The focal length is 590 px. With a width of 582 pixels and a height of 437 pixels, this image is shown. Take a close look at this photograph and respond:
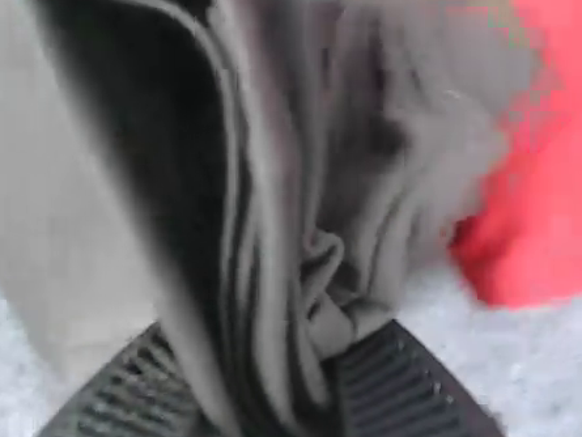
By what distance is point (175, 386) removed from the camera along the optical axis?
99mm

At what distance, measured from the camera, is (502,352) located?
0.671 feet

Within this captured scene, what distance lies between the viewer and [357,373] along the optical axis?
0.339 feet

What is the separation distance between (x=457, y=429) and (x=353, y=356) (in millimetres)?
26

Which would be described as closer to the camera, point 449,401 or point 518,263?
point 449,401

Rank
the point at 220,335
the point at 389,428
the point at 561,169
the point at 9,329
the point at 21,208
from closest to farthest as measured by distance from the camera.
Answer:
the point at 389,428
the point at 220,335
the point at 561,169
the point at 21,208
the point at 9,329

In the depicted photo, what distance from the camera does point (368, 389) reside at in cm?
9.9

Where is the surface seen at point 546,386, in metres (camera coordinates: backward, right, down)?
(-0.207, 0.090, 0.059)

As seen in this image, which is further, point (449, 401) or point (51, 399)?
point (51, 399)

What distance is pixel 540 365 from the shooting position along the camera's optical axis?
20.5 centimetres

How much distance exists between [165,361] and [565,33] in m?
0.131

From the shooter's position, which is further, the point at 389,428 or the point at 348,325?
the point at 348,325

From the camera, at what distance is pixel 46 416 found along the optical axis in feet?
0.767

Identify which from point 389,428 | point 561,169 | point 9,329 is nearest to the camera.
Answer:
point 389,428

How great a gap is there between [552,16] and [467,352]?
0.370 feet

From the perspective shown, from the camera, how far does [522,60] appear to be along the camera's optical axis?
6.06 inches

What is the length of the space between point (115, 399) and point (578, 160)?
0.133m

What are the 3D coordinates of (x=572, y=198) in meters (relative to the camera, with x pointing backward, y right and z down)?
(-0.162, 0.078, -0.006)

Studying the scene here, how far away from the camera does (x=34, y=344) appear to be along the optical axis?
0.218 m

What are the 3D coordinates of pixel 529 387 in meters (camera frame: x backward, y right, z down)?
(-0.208, 0.084, 0.060)

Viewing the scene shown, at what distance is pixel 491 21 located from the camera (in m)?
0.153

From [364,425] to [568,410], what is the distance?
0.152 m
